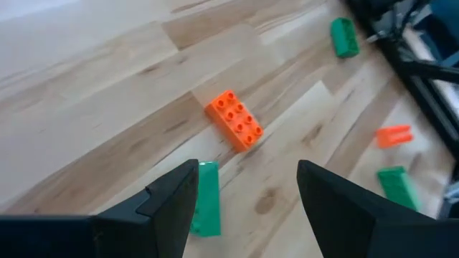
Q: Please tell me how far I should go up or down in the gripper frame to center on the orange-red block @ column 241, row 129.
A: Down: 0.027 meters
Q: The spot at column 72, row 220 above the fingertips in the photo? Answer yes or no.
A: No
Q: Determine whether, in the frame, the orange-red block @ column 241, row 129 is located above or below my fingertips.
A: Above
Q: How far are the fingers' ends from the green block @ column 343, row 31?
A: Approx. 0.364 meters
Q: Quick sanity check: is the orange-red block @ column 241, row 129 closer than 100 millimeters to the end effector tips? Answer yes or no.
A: No
